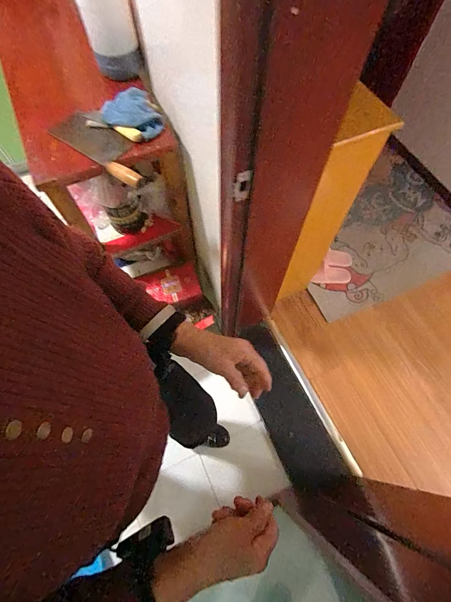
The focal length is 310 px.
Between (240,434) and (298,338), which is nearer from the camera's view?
(240,434)

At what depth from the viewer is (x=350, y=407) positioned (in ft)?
4.435

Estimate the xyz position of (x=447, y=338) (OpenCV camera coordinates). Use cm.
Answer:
(105.3, 17.7, 147.6)

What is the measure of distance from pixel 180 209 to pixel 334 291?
93.2cm

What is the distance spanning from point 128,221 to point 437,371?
4.757 feet

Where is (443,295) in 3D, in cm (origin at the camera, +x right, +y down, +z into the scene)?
(111.1, -2.9, 158.2)

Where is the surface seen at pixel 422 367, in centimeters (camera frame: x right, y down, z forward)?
(89.6, 30.1, 141.4)

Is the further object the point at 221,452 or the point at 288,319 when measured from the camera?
the point at 288,319

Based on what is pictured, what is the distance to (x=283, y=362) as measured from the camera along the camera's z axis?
1444 millimetres

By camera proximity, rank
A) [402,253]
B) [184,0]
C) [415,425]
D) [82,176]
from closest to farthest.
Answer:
[82,176]
[184,0]
[415,425]
[402,253]

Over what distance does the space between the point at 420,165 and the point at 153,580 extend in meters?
2.221

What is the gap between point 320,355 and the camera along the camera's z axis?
1443 mm

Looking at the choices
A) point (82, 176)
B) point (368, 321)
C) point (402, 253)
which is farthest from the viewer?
point (402, 253)

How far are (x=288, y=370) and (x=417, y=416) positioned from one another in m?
0.563

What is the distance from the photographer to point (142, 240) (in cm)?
111.4

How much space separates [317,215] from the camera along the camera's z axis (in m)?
1.290

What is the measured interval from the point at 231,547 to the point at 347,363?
119.4cm

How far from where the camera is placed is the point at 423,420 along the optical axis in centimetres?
131.0

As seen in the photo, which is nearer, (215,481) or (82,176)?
(82,176)

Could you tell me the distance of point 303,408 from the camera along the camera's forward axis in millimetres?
1350

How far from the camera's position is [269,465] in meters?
1.245

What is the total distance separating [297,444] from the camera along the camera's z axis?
50.63 inches

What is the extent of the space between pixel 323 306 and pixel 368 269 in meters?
0.344
